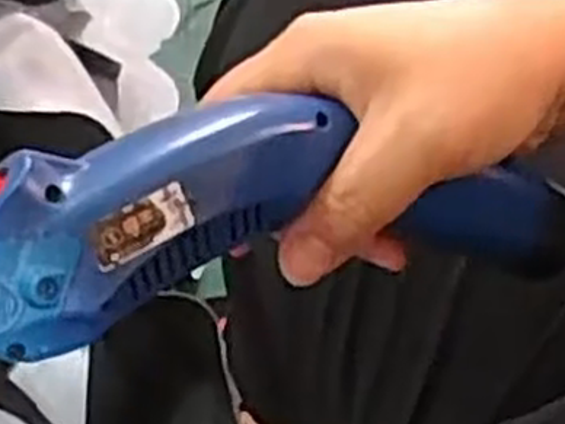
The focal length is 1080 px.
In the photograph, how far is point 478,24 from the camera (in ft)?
1.077

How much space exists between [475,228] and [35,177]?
157mm

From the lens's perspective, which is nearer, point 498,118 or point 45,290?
point 45,290

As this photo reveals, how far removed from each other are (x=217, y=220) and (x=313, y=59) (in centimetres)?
6.4

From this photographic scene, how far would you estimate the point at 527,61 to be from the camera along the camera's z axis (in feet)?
1.063

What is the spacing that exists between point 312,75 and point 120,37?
670 millimetres

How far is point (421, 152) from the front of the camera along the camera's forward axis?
31.3 cm

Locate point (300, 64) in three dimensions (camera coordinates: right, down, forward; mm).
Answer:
(5, -45, 331)

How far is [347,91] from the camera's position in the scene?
32.6cm

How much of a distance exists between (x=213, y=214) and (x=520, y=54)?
4.13 inches

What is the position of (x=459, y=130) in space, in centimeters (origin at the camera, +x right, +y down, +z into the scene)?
(5.1, -2.4, 31.6)

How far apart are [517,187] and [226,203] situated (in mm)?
119

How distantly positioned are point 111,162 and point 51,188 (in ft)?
0.066

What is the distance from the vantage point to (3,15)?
2.623 ft

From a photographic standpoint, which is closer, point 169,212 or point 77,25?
point 169,212

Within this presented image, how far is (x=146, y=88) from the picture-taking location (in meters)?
0.951

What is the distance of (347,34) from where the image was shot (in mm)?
329

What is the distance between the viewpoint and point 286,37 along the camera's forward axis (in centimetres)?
33.4

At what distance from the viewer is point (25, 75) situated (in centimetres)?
79.7

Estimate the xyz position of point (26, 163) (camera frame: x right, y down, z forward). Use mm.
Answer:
(-68, -13, 282)

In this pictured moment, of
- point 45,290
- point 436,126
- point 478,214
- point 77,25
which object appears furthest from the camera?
point 77,25

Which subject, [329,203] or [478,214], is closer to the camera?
[329,203]

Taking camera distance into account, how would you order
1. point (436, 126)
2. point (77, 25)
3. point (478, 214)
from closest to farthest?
point (436, 126) < point (478, 214) < point (77, 25)
